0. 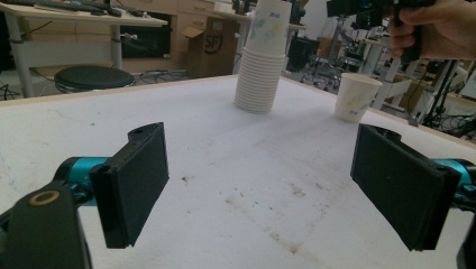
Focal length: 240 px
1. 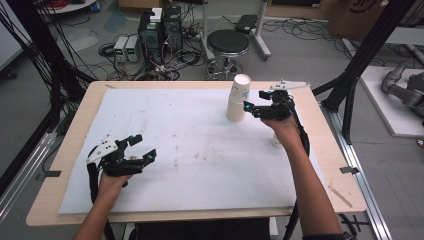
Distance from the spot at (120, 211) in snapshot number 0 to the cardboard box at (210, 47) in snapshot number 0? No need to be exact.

The straight-line distance between the cardboard box at (210, 47) in snapshot number 0 and the spot at (120, 211) in snapshot number 0 is 274 centimeters.

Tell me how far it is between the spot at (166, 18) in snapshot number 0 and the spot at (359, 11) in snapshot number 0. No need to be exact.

A straight line from the spot at (166, 18) in snapshot number 0 to the spot at (359, 11) in snapshot number 0 would be 277 centimeters long.

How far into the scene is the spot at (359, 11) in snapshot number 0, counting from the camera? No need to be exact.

The distance between the lens and the spot at (359, 11) in snapshot number 0 is 31 centimeters.

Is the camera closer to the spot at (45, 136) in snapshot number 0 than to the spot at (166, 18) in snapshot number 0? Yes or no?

Yes.

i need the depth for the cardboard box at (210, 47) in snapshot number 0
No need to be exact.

Looking through the camera, the cardboard box at (210, 47) in snapshot number 0 is about 262 centimeters away.

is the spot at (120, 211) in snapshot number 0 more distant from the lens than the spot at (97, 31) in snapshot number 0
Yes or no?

No.

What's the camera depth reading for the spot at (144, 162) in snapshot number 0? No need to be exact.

The distance between the camera and the spot at (144, 162) in snapshot number 0 comes out to 8 centimeters.

